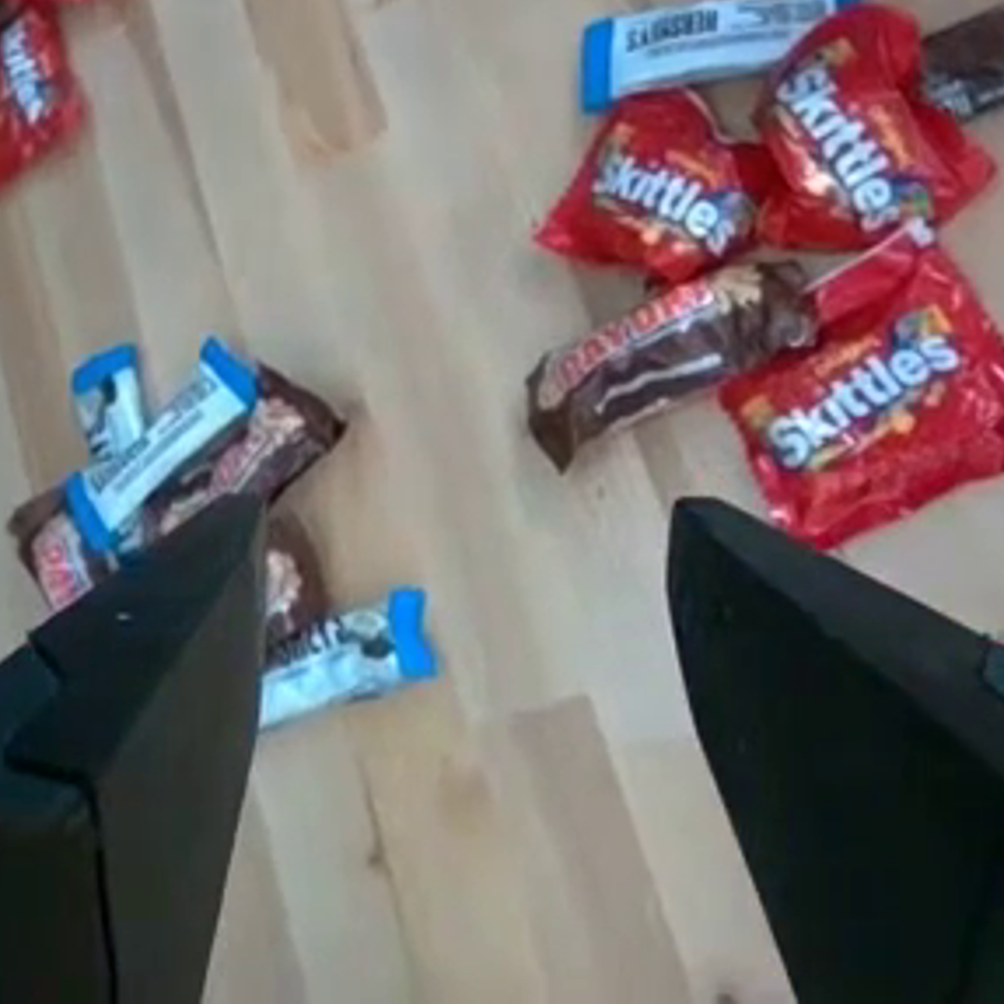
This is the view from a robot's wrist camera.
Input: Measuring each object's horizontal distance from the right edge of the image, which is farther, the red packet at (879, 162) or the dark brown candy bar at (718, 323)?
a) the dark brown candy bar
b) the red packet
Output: a)
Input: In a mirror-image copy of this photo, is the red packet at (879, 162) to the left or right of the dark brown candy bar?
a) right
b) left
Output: b)
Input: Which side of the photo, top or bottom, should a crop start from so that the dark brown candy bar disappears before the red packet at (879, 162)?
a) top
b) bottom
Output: b)
